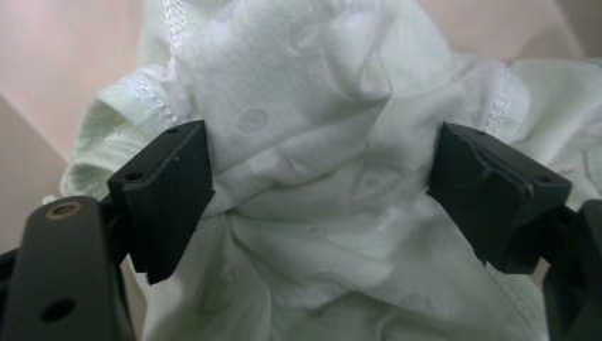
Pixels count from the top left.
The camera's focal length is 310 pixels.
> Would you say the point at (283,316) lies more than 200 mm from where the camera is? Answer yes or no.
No
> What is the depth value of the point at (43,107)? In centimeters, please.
11.6 cm
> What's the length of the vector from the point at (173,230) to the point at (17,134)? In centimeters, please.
8.6 cm
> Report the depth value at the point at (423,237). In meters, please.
0.096 m
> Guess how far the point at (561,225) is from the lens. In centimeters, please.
6.8 cm
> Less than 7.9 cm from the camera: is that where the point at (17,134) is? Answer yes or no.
No
